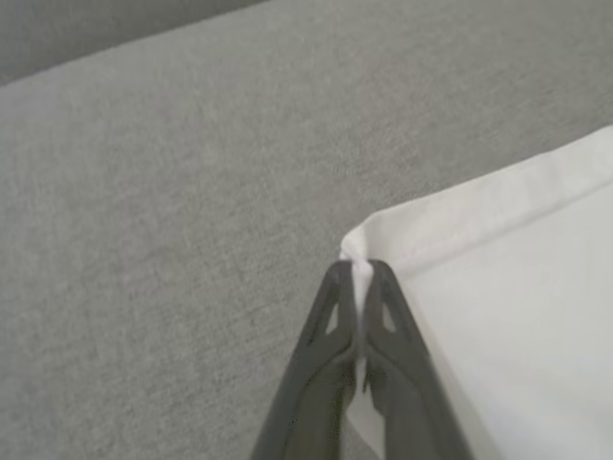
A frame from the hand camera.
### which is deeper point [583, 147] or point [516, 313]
point [583, 147]

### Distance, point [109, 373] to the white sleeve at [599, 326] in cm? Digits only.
13.1

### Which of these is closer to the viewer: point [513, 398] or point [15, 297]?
point [513, 398]

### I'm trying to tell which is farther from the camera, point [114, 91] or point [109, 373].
point [114, 91]

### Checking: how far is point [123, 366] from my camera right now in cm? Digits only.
12.8

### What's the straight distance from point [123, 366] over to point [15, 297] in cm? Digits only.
4.2

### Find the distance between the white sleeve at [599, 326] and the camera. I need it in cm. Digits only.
11.0

